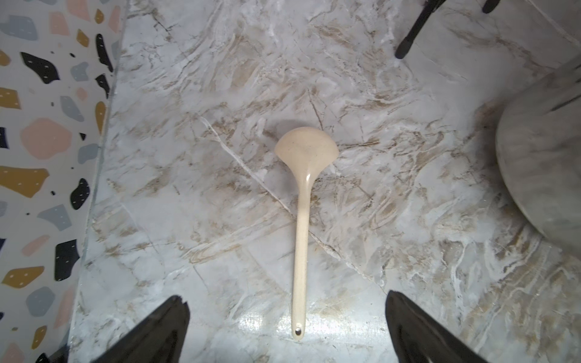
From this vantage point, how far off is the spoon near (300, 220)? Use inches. Depth: 10.5 inches.
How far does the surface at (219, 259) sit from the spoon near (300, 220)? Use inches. Estimated: 5.1 inches.
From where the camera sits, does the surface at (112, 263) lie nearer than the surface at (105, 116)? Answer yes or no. Yes
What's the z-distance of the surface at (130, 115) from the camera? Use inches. Close to 12.8 inches.
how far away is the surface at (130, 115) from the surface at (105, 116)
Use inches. Just about 4.0 inches.
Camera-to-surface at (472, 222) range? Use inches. Looks like 11.5 inches.
